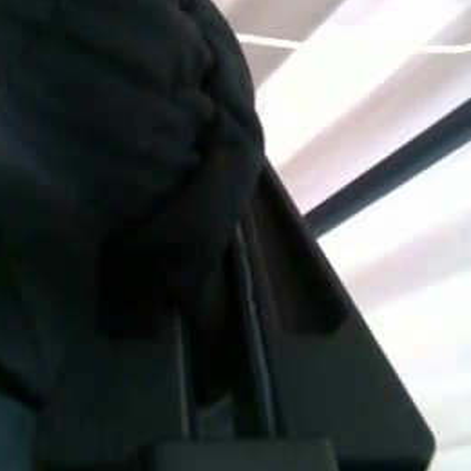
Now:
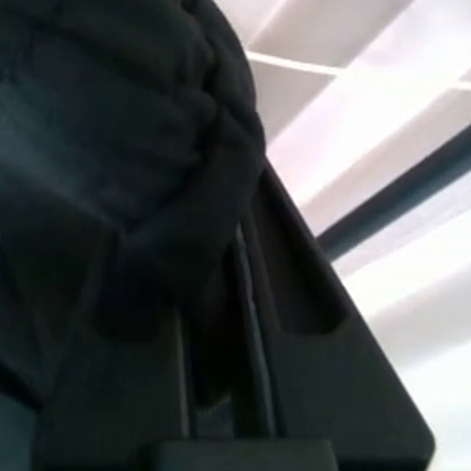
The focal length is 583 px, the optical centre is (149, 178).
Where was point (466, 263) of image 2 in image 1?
[430, 219]
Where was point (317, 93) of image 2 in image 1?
[288, 58]
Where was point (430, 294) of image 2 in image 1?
[396, 249]
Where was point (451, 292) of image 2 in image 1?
[416, 246]
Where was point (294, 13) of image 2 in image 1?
out of view
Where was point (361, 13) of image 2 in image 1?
out of view
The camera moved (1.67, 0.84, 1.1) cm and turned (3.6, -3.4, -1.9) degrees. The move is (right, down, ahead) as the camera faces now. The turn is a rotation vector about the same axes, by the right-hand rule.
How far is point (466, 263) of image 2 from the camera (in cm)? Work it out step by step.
Match in image 1: (430, 219)
Lens distortion: small
Corrected for the turn = (430, 219) rotated by (-3.6, 3.4, 1.9) degrees = (474, 268)
Parallax in x = 474 - 466 = 8 px, too small to triangulate
Estimated depth ≈ 81.4 cm
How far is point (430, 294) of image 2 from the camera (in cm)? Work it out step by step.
Match in image 1: (396, 249)
Lens distortion: small
Corrected for the turn = (396, 249) rotated by (-3.6, 3.4, 1.9) degrees = (438, 298)
Parallax in x = 438 - 430 = 8 px, too small to triangulate
Estimated depth ≈ 87.5 cm
